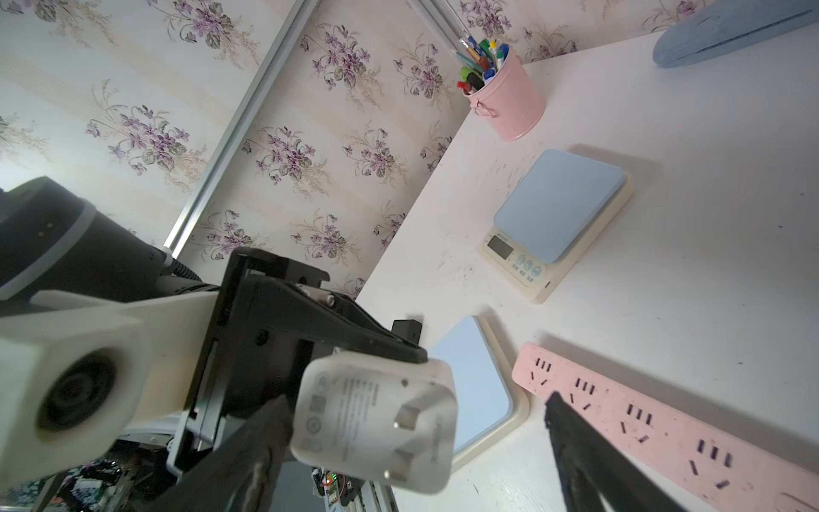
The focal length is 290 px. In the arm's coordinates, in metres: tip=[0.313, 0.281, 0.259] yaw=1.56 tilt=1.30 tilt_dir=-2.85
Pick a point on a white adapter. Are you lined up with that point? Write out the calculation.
White adapter: pixel (376, 421)
Where the gripper would land if lowered straight down: (421, 420)
Offset right in the picture ≈ -0.012 m
Offset up in the picture ≈ 0.000 m
Picture right, in the arm's axes = (cos(yaw), sin(yaw)) = (cos(1.56), sin(1.56)) = (0.011, 1.000)
Picture up, in the arm's axes = (-sin(yaw), cos(yaw)) = (-1.000, 0.011)
Move = offset right × picture right + offset up × picture up = -0.012 × (0.011, 1.000) + 0.000 × (-1.000, 0.011) = (0.000, -0.012) m
Target = tip + move = (0.313, 0.281) + (0.000, -0.012) = (0.313, 0.269) m
Length of the move = √(0.000² + (-0.012)²) = 0.012 m
Lined up (within 0.02 m)? 0.012 < 0.02, so yes
